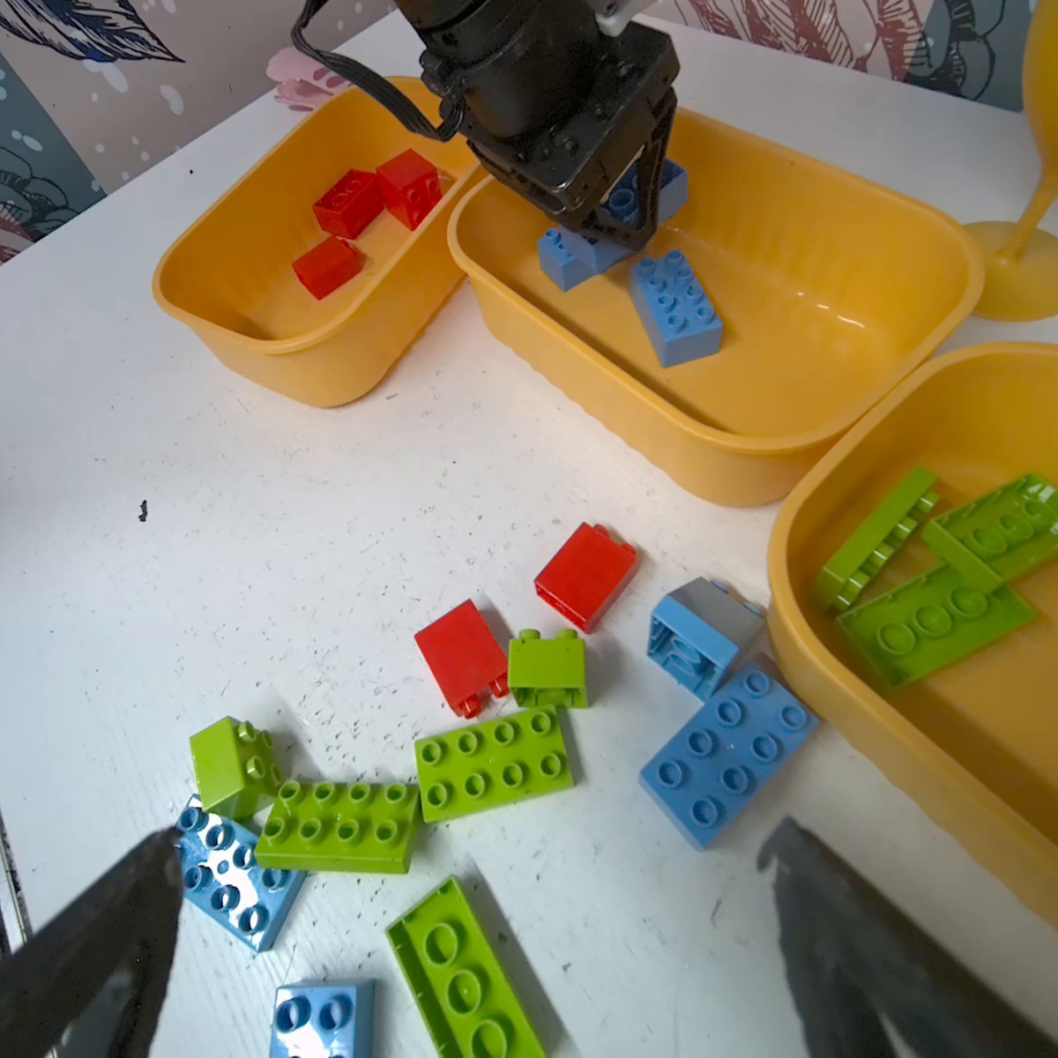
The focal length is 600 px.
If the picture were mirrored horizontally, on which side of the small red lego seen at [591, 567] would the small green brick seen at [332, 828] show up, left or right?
right

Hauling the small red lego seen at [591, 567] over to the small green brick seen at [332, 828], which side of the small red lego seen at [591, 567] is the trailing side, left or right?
right

